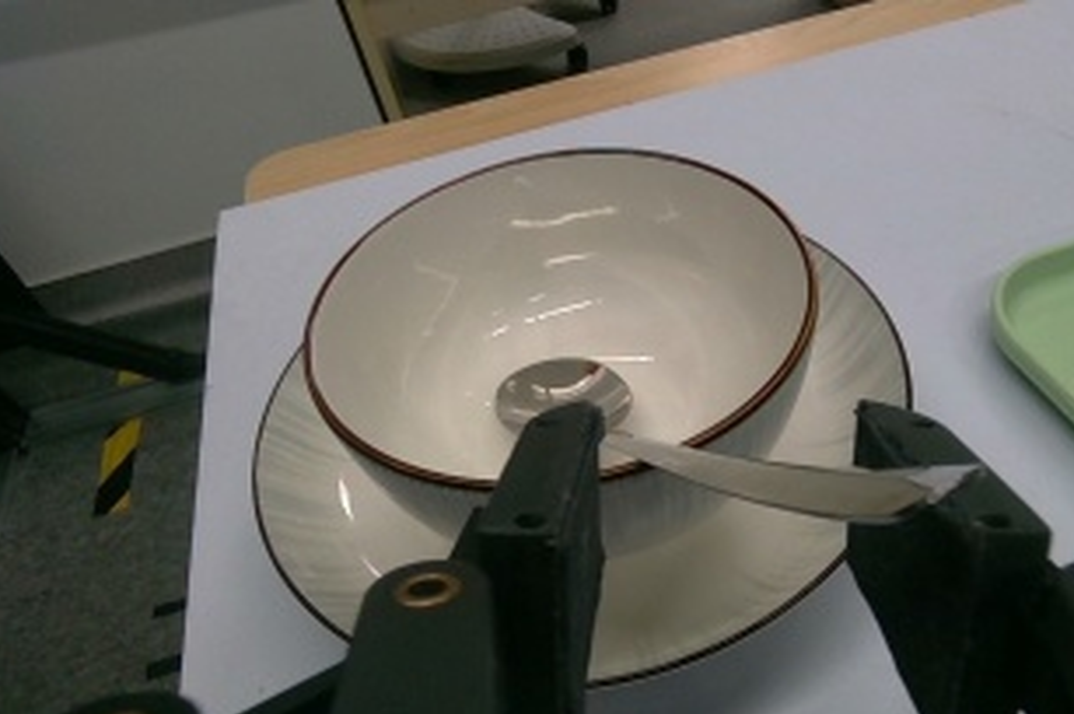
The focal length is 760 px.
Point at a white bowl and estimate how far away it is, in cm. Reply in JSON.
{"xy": [606, 253], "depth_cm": 21.5}
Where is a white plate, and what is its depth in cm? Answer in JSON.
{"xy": [694, 589], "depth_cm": 18.4}
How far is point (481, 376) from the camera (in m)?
0.212
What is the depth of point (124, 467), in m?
1.108
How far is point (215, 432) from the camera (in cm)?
25.6
